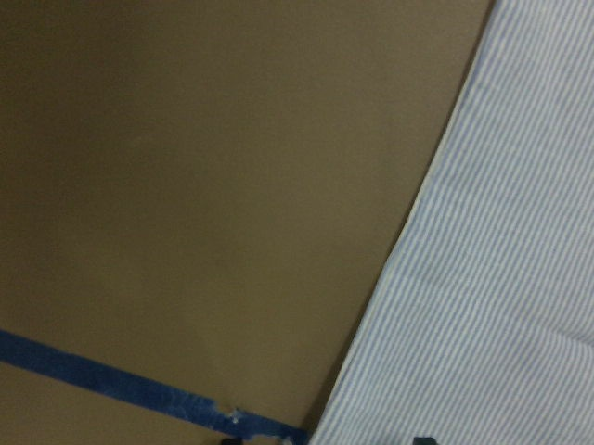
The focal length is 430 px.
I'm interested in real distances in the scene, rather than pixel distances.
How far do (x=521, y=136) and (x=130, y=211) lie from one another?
14.0cm

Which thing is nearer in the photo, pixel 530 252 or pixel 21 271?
pixel 21 271

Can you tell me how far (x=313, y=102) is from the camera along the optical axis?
145mm

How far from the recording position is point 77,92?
0.443 feet

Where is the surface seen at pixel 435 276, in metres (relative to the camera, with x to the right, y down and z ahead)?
(0.051, 0.019, 0.158)

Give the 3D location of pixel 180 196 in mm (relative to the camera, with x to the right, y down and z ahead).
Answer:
(-39, -10, 143)

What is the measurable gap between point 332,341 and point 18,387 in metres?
0.107

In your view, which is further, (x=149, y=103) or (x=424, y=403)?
(x=424, y=403)

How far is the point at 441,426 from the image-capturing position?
16.4 centimetres

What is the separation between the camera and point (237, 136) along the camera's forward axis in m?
0.143

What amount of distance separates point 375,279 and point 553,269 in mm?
70

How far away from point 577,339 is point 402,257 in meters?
0.082

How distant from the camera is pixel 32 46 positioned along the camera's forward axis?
0.132m

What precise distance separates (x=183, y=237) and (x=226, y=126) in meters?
0.040

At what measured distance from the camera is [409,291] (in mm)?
157

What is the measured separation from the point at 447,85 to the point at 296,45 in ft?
0.179

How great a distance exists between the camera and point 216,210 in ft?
0.475

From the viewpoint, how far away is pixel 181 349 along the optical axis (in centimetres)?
14.8

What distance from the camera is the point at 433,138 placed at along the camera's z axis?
153mm

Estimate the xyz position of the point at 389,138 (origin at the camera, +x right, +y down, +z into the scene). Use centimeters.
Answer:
(3.2, -3.0, 15.0)
